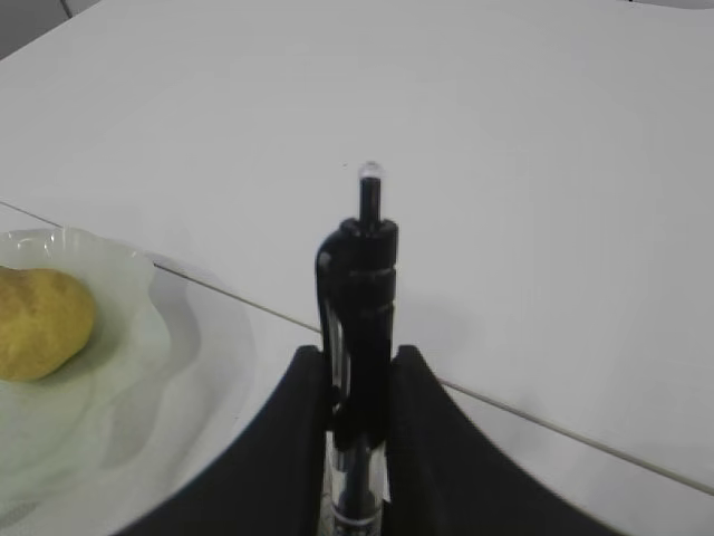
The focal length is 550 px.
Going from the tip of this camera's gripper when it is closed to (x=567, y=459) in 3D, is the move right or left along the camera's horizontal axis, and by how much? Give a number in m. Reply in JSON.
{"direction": "right", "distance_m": 0.117}

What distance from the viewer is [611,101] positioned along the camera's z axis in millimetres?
524

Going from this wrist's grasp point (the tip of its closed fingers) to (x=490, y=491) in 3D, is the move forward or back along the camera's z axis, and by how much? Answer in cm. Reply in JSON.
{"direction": "back", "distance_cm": 5.4}

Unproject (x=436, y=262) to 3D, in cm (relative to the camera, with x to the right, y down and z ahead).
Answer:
(5.8, 1.2, 41.1)

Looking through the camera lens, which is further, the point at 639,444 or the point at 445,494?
the point at 639,444

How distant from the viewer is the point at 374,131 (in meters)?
0.528

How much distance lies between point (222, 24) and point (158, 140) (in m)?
0.246

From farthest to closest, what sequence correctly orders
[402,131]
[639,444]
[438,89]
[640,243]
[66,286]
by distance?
[438,89] > [402,131] > [640,243] > [66,286] > [639,444]

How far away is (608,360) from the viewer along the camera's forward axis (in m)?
0.345

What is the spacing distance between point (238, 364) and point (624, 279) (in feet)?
0.893

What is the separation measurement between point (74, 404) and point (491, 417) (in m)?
0.263

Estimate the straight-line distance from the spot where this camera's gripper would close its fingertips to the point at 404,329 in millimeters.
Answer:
256

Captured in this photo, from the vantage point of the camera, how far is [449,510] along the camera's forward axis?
6.3 cm

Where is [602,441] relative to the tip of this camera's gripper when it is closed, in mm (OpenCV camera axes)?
(139, 84, 190)

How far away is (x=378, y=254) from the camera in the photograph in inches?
3.99

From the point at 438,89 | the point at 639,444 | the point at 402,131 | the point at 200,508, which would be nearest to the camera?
the point at 200,508

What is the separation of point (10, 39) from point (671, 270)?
1.319 metres

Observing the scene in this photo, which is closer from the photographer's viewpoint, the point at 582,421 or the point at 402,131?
the point at 582,421

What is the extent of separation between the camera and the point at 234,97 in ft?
1.939

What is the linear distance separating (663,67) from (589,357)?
36.1cm

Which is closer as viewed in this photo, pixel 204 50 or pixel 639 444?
pixel 639 444

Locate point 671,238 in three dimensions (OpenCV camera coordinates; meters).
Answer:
(0.229, -0.006, 0.406)

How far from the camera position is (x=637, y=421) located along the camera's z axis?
317mm

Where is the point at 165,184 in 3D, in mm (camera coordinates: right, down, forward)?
(-177, -57, 502)

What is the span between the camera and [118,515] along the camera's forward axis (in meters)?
0.307

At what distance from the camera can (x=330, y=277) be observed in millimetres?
102

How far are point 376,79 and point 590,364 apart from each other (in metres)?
0.375
